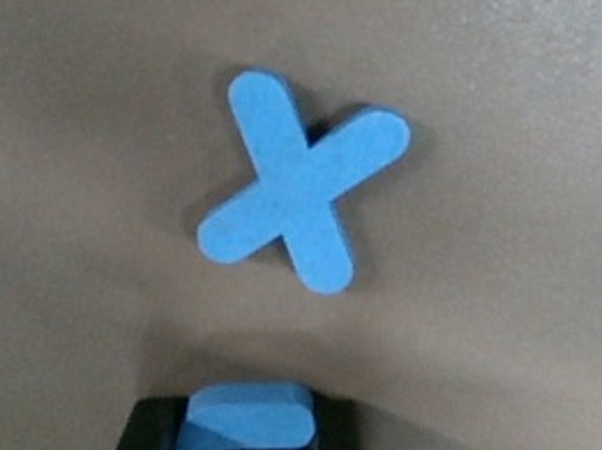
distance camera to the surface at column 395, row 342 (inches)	6.1
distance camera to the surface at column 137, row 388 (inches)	6.2
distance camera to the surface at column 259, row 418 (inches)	5.9
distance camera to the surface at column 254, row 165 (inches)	5.5
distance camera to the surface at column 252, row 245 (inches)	5.6
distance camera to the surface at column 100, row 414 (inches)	6.3
